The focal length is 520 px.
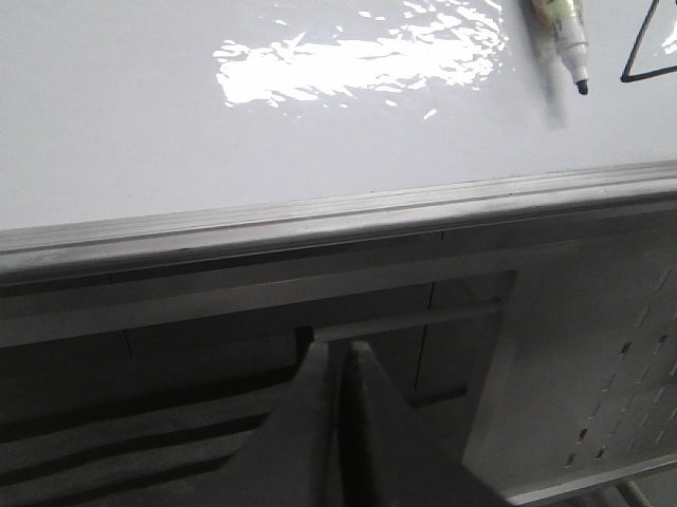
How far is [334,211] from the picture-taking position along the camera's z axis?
0.801 feet

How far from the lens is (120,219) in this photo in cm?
22.7

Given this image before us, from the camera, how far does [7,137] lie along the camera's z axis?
22.4 cm

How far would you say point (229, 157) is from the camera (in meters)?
0.243

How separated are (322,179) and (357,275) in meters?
0.069

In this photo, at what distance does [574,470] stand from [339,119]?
0.538 metres

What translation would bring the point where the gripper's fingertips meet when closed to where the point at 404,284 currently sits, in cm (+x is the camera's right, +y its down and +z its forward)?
(4.2, 0.0, 21.1)

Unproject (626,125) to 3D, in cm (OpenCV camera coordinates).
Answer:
(15.9, -5.9, 29.1)

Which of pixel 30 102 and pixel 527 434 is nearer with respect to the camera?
pixel 30 102

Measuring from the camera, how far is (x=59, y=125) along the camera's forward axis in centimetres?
23.0

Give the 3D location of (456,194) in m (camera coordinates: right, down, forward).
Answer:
(0.058, -0.019, 0.259)

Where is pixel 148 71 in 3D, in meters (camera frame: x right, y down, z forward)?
(-0.088, -0.074, 0.242)

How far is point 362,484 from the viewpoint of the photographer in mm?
74

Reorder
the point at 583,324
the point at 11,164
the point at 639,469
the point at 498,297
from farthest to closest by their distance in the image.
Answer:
1. the point at 639,469
2. the point at 583,324
3. the point at 498,297
4. the point at 11,164

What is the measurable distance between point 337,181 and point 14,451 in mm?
272

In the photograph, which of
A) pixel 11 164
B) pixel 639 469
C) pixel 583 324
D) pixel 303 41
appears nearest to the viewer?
pixel 11 164

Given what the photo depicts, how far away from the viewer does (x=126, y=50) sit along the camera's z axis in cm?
24.2

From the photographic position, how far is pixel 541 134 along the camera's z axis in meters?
0.279

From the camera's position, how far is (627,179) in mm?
280

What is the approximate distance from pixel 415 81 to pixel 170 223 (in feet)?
0.463

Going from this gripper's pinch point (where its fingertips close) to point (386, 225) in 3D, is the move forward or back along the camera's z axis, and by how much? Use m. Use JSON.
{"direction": "forward", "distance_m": 0.131}

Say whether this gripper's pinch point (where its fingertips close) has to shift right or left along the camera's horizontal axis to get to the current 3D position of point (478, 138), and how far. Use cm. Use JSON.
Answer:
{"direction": "right", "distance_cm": 7.3}

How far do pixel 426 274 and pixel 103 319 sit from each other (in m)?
0.181

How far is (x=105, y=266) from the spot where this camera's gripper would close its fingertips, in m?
0.144

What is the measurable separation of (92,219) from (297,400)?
0.571 feet

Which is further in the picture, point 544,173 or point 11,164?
point 544,173

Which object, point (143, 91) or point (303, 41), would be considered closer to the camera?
point (143, 91)
